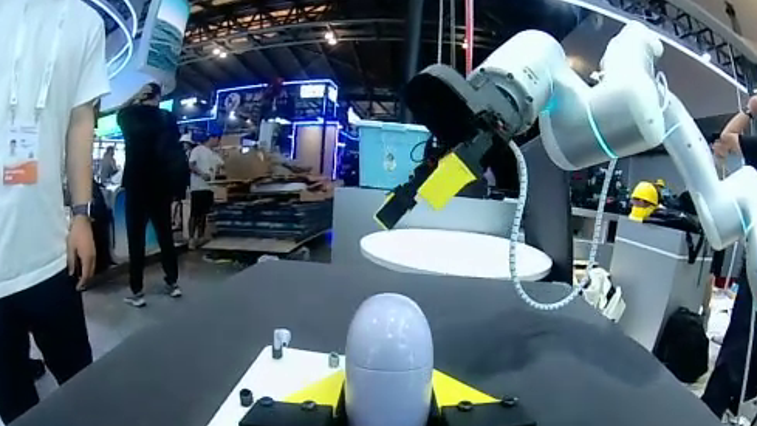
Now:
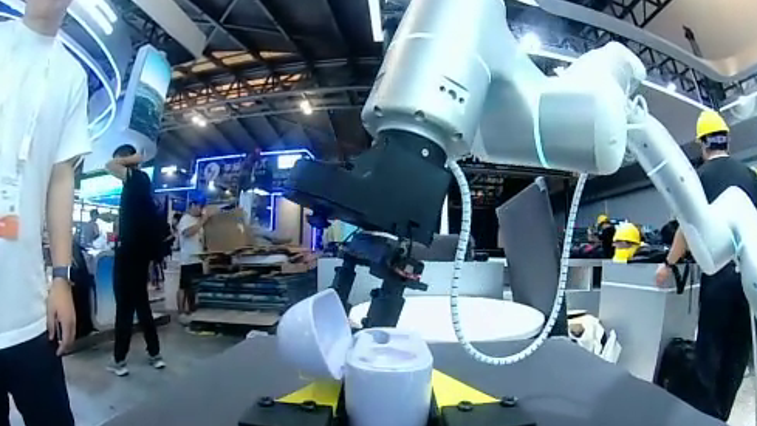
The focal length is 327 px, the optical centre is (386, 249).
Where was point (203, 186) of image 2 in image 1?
[223, 116]
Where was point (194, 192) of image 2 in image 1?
[214, 123]
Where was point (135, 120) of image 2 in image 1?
[153, 56]
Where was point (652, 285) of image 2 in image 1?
[665, 250]
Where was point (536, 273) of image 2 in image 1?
[548, 218]
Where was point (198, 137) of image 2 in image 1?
[219, 68]
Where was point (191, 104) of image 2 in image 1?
[211, 37]
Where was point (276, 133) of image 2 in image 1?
[299, 63]
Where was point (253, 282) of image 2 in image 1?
[271, 210]
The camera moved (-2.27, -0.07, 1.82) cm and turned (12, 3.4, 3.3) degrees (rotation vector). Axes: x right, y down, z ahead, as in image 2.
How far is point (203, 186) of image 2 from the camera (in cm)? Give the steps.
In image 1: (223, 116)
Lens distortion: too large to triangulate
Depth by eye ~ 549.9 cm
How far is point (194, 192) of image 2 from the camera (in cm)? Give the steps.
In image 1: (214, 123)
Lens distortion: too large to triangulate
Depth by eye ~ 546.5 cm
